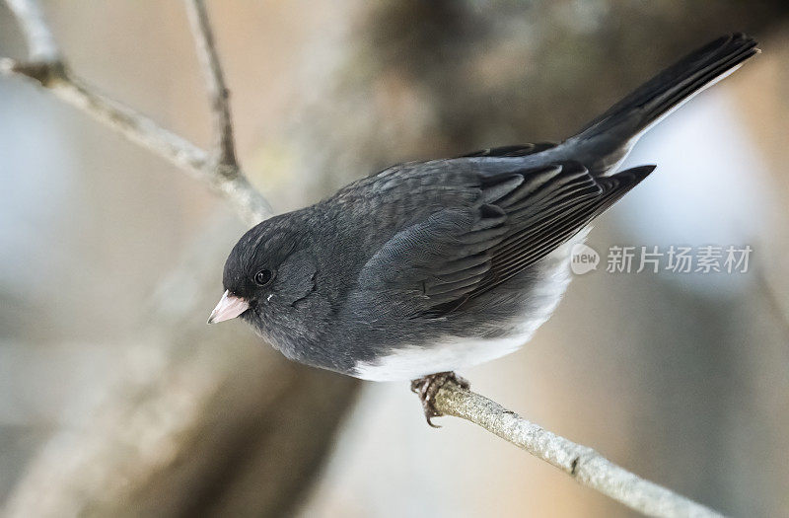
**Camera distance of the bird? (Unit: inches)**
10.9

